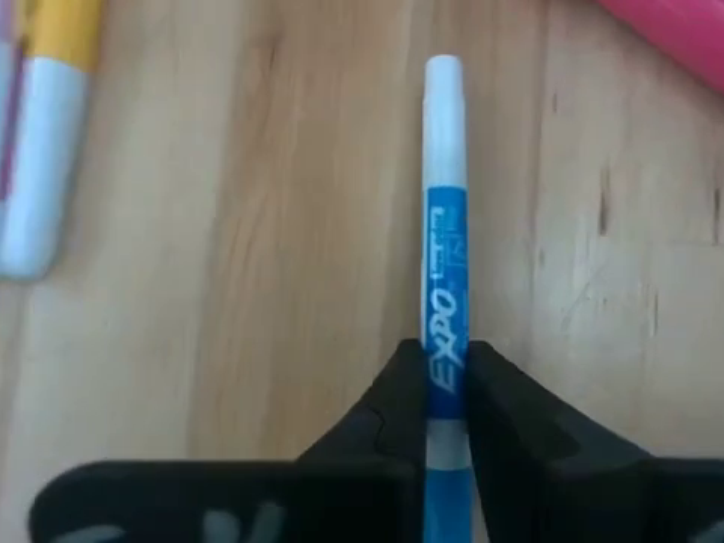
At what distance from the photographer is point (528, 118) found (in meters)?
0.119

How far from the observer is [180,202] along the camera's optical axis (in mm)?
126

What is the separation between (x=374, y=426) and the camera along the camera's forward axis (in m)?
0.068

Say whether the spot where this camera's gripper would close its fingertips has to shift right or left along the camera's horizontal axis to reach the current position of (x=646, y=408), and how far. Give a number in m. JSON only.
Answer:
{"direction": "right", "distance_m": 0.048}

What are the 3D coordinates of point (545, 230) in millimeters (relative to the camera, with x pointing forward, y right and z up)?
(116, 44, 10)

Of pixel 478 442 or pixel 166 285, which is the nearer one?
pixel 478 442

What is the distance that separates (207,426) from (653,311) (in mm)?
110

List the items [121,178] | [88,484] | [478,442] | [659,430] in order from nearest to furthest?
1. [88,484]
2. [478,442]
3. [659,430]
4. [121,178]

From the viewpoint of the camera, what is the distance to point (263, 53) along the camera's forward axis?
5.04 inches

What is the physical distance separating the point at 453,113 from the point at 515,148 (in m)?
0.020

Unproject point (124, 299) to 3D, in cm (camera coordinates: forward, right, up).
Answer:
(12.5, -5.8, -0.7)

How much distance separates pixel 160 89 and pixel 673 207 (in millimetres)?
132

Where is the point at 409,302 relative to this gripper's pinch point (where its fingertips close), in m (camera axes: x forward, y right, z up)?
(0.009, -0.007, 0.012)

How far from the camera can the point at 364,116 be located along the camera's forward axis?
0.123 m

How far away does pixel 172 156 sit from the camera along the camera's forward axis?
0.127 m

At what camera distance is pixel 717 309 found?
109mm

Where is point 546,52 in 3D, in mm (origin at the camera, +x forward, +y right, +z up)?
(120, 47, 55)

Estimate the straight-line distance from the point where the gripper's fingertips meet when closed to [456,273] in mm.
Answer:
20

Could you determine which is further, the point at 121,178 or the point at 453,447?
the point at 121,178

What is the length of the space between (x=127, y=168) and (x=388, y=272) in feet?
0.235

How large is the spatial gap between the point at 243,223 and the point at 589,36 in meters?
0.099

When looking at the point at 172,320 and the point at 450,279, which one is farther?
the point at 172,320

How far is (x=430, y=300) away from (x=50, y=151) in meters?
0.096

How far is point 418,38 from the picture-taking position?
4.89 inches

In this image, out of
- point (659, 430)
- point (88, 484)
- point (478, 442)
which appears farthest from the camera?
point (659, 430)

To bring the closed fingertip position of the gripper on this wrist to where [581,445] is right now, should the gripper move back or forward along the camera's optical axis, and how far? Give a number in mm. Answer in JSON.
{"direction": "back", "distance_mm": 48}

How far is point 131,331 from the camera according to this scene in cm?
12.4
